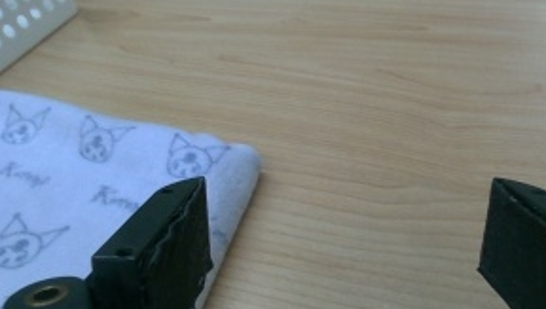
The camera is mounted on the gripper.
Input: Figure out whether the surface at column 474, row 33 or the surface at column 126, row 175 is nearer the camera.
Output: the surface at column 126, row 175
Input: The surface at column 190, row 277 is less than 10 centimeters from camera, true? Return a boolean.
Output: true
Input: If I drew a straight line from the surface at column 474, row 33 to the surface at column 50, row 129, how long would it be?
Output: 27.2 centimeters
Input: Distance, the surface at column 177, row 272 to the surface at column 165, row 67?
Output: 25.4 centimeters
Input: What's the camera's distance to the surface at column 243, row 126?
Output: 24.9 centimeters
